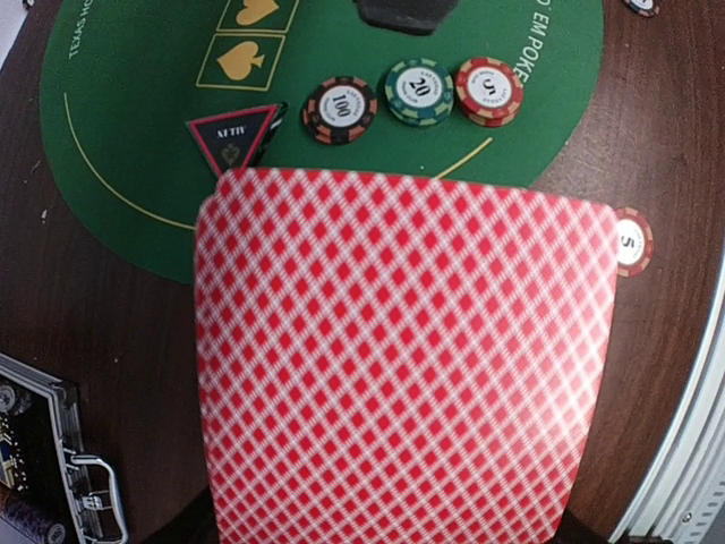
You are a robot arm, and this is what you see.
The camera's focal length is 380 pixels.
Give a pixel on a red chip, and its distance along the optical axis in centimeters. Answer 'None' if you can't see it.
x=489, y=91, 19.4 centimetres
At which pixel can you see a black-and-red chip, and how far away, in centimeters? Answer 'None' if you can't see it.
x=340, y=109, 20.3 centimetres
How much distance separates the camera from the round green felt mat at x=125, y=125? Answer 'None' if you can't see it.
22.3 centimetres
